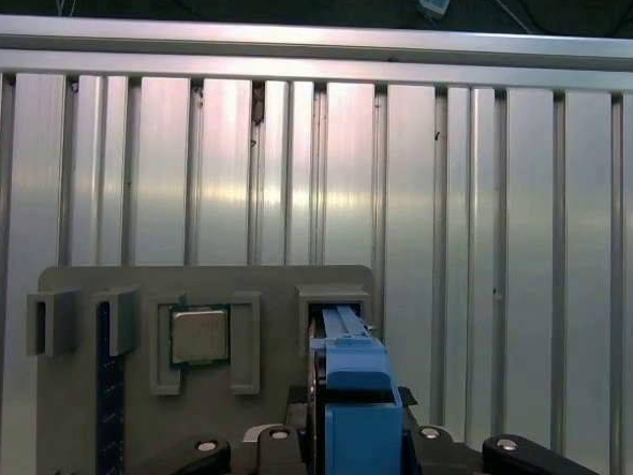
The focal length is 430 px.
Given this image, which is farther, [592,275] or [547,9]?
[547,9]

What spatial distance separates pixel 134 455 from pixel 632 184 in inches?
14.37

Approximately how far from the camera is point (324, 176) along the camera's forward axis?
27.6cm

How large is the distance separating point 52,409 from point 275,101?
0.776ft

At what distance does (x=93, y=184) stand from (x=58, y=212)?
28 mm

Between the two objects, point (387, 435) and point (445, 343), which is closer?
point (387, 435)

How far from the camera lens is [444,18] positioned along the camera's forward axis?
1139mm

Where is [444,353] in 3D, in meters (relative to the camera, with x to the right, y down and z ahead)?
(0.083, 0.075, 0.273)

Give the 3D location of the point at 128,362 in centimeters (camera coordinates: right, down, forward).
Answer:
(-11.5, 7.7, 25.9)

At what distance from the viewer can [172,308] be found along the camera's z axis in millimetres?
251

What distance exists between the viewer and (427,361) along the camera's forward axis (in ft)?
0.888

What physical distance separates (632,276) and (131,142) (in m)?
0.341

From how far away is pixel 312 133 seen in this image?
277 millimetres

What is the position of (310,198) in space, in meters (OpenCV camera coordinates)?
(-0.004, -0.025, 0.275)

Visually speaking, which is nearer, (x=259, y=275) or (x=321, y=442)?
(x=321, y=442)

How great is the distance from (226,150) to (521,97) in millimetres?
198

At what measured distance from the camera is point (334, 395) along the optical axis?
11.8cm

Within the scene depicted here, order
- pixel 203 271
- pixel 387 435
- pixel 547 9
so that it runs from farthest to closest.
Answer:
pixel 547 9, pixel 203 271, pixel 387 435

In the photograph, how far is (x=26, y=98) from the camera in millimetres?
272

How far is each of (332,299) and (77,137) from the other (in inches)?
7.67

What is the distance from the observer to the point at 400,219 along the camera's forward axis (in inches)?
10.85

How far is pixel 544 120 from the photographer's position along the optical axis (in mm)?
281

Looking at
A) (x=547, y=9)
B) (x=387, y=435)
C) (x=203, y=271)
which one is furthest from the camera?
(x=547, y=9)
